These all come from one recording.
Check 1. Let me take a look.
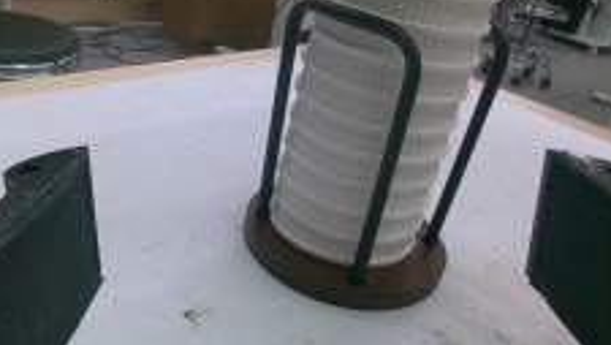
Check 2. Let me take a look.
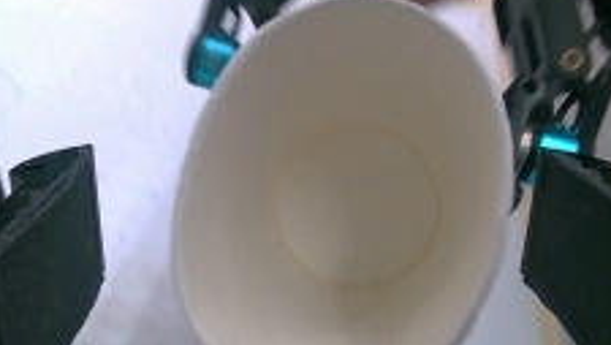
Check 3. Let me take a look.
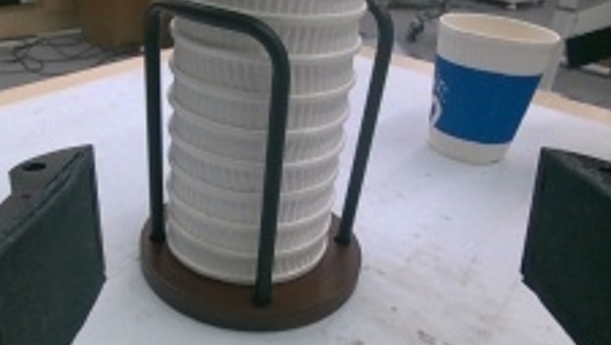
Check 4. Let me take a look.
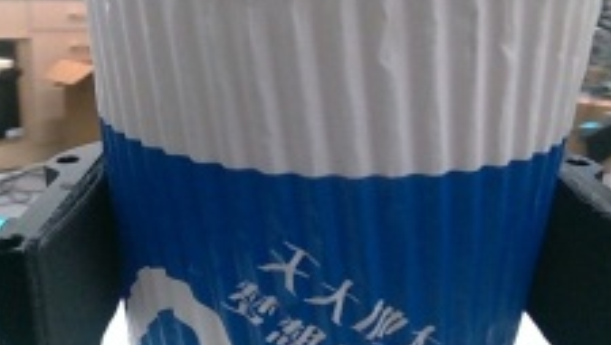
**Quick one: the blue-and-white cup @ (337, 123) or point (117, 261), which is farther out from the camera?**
Point (117, 261)

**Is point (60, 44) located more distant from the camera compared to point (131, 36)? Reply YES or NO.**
YES

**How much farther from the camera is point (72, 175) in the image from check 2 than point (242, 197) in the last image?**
2.1 cm

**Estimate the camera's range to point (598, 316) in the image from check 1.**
9.0 cm

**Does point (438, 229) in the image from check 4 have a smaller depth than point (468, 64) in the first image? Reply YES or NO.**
YES

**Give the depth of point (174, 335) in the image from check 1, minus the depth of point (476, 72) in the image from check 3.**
-16.3 cm

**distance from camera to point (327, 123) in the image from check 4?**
6.1 cm

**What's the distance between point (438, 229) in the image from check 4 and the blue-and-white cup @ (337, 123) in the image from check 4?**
1.7 cm

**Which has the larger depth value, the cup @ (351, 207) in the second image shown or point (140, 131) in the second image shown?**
Point (140, 131) in the second image shown

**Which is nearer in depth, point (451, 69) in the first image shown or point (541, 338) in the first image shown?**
Point (451, 69) in the first image shown

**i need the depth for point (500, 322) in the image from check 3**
27.7 cm

